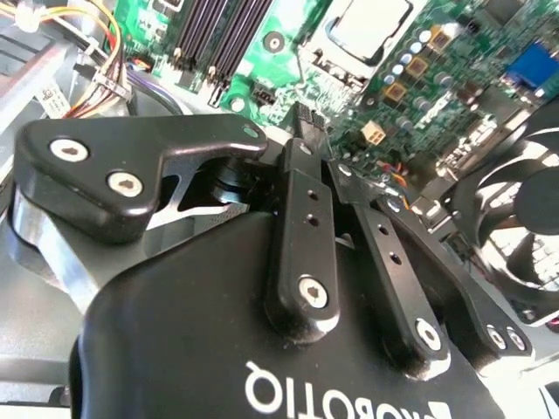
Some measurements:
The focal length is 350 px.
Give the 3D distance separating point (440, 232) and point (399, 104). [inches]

4.1 in

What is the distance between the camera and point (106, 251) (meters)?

0.073 m

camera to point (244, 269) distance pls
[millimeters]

75 mm

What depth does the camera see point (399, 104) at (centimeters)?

23.8 cm

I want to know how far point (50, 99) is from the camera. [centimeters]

17.5 cm

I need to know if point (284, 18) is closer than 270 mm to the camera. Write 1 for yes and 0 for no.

1

